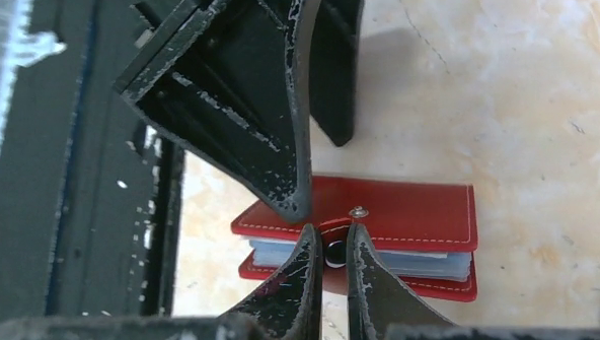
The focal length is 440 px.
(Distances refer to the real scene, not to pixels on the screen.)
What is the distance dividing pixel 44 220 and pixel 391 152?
22.2 centimetres

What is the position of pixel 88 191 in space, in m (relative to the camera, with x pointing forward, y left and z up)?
(0.295, 0.133, -0.014)

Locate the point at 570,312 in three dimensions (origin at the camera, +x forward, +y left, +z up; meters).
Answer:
(0.204, -0.136, -0.072)

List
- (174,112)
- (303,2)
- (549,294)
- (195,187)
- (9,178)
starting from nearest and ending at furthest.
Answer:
(303,2), (174,112), (549,294), (195,187), (9,178)

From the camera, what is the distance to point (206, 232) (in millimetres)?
269

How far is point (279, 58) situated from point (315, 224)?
73 mm

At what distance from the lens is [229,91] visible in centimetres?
15.9

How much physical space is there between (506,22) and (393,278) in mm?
211

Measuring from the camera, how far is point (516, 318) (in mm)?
211

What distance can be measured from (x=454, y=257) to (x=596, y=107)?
0.436 ft

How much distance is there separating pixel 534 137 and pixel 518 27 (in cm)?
6.7

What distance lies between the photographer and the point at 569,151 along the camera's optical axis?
22.0cm

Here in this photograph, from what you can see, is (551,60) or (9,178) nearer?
(551,60)

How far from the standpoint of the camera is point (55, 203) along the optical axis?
0.295 m

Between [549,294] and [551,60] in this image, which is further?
[551,60]

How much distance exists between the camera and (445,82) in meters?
0.248

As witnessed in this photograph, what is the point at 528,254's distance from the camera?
0.215 meters

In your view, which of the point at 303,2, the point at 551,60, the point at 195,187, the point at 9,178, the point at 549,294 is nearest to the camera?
the point at 303,2

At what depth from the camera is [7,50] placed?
335 millimetres

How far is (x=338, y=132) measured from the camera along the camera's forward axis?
0.249m

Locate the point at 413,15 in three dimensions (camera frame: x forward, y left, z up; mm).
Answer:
(262, -69, 94)

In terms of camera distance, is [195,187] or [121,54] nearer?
[195,187]

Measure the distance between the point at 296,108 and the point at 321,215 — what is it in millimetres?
59
